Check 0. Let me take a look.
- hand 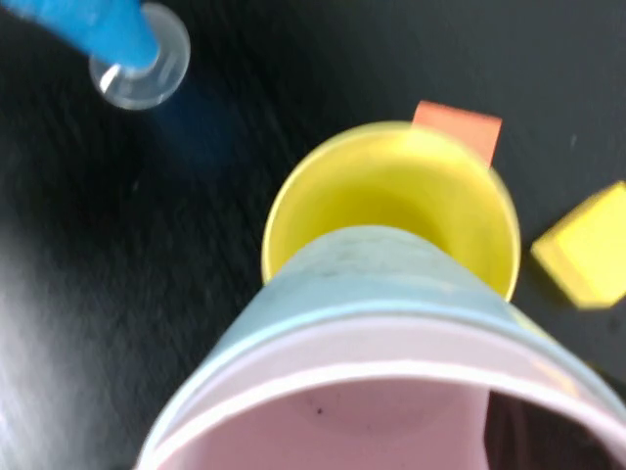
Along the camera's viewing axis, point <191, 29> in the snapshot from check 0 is 0.32 m out.
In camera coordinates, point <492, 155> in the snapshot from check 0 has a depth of 0.29 m.
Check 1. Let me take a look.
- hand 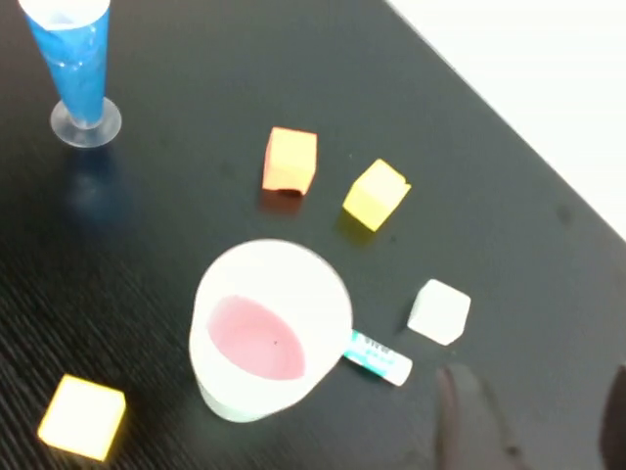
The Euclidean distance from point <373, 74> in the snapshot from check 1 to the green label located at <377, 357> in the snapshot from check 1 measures 0.28 m.
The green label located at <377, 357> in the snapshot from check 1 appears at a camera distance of 0.43 m.
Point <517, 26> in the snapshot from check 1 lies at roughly 0.53 m from the camera.
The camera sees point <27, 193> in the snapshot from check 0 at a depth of 0.31 m.
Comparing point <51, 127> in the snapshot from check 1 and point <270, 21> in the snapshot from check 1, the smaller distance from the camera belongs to point <51, 127> in the snapshot from check 1.
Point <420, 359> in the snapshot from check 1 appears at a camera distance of 0.44 m.
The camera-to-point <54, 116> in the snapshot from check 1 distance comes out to 0.46 m.
